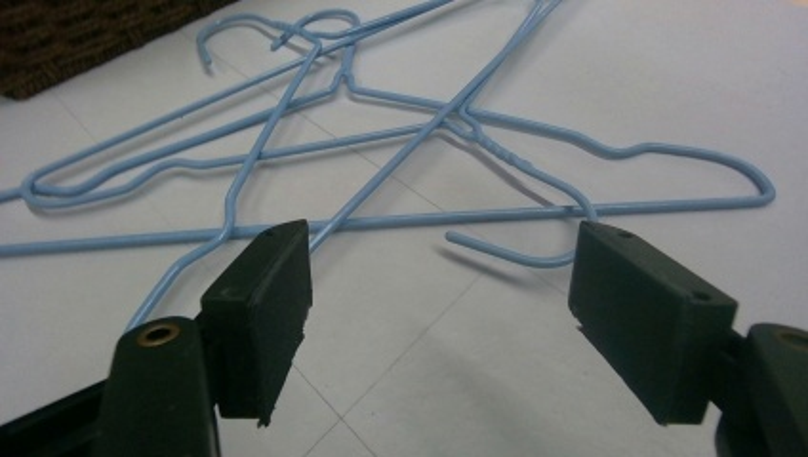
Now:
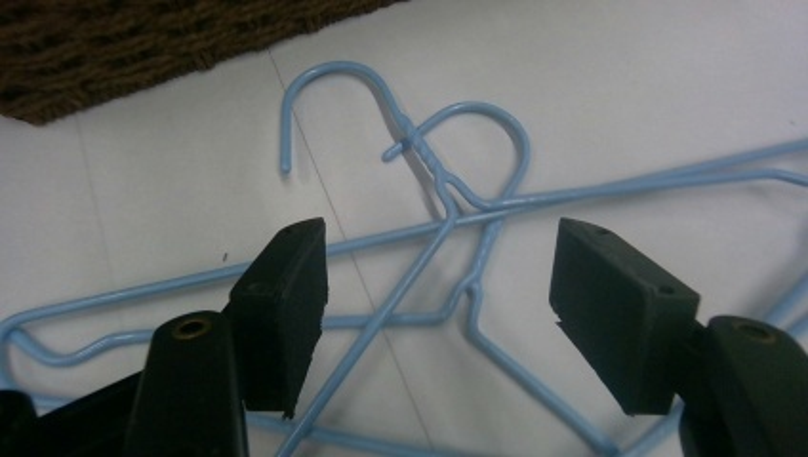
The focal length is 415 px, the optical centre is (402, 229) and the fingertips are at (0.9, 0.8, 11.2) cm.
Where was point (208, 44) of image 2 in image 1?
[137, 22]
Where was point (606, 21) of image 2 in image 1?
out of view
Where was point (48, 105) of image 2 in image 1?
[31, 80]
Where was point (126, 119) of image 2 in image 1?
[90, 82]
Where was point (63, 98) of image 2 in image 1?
[41, 72]
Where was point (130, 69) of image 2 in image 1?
[86, 45]
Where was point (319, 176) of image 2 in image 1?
[233, 67]
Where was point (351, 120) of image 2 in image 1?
[245, 42]
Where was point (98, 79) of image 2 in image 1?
[65, 55]
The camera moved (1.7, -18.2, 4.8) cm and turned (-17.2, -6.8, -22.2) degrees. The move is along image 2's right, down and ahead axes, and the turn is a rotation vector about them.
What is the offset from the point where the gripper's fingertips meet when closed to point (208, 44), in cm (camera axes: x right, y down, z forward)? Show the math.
In image 1: (137, 22)
Lens distortion: small
With the camera's turn undone = (137, 22) rotated by (17.2, 6.8, 22.2) degrees = (282, -247)
Parallax in y = -247 − 44 = -291 px
Pixels from centre = -247 − 229 = -476 px
Depth = (focal length × move down − pixels from centre × move ahead) / parallax = (415 × (-18.2) − (-476) × 4.8) / (-291) = (-7553 − (-2284.8)) / (-291) = -5268.2 / (-291) = 18.1 cm
Right of the camera = (x − centre x) × depth / focal length = (208 − 402) × 18.1 / 415 = -8.5 cm
Down from the camera = (y − centre y) × depth / focal length = (44 − 229) × 18.1 / 415 = -8.1 cm
From the fingertips = (right, down, depth) − fingertips = (-8.5, -8.1, 18.1) − (0.9, 0.8, 11.2) = (-9.4, -8.9, 6.9) cm
Would closing now pinch that exact spot? no
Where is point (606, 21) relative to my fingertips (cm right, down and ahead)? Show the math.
In image 1: out of view, so can't triangulate
Estimated depth ≈ 20.7 cm
Right of the camera ≈ 10.3 cm
Down from the camera ≈ -10.5 cm
From the fingertips = (right, down, depth) − fingertips = (10.3, -10.5, 20.7) − (0.9, 0.8, 11.2) = (9.4, -11.3, 9.5) cm
Would closing now pinch that exact spot? no
